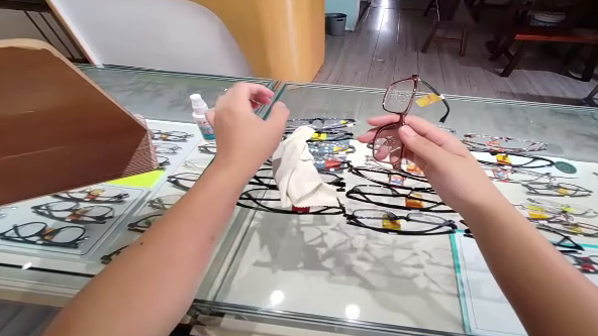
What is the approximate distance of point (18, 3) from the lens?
242.7cm

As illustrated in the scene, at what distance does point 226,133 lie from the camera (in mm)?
377

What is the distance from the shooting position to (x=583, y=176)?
2.319 ft

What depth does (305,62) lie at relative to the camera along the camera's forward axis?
6.724ft

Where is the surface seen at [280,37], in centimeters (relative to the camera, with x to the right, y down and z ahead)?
(-12.3, -104.6, 178.1)

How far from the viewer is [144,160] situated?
0.52 metres

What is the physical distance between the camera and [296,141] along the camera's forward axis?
488mm

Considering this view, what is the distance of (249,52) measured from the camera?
1.86 meters

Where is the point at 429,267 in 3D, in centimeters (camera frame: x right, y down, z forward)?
(23.6, 23.2, 59.1)

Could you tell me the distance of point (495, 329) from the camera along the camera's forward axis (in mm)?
512

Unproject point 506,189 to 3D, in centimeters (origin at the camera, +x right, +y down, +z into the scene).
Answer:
(48.4, 7.1, 70.2)

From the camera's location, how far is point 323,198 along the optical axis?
43.6cm

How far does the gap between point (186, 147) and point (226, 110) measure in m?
0.52
